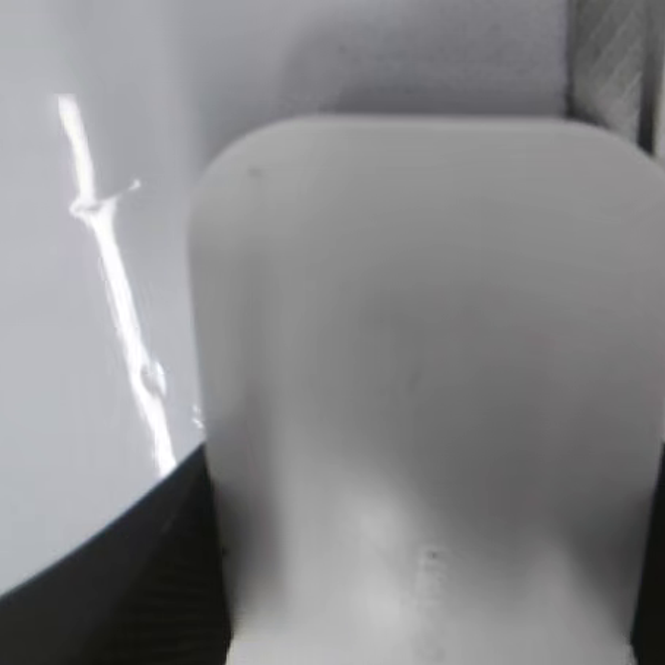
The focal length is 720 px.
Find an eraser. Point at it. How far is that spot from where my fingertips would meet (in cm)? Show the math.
Where the fingertips would meet: at (429, 474), depth ~ 12.1 cm
Eraser: at (433, 336), depth ~ 9.3 cm
Ahead = object depth - fingertip depth = 9.3 - 12.1 = -2.8 cm
Right of the fingertips ~ 0.1 cm
Down from the fingertips ~ -2.4 cm
Distance = sqrt(ahead**2 + right**2 + down**2) = sqrt((-2.8)**2 + 0.1**2 + (-2.4)**2) = 3.7 cm
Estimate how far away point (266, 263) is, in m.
0.090
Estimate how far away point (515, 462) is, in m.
0.097
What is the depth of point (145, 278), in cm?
13.4
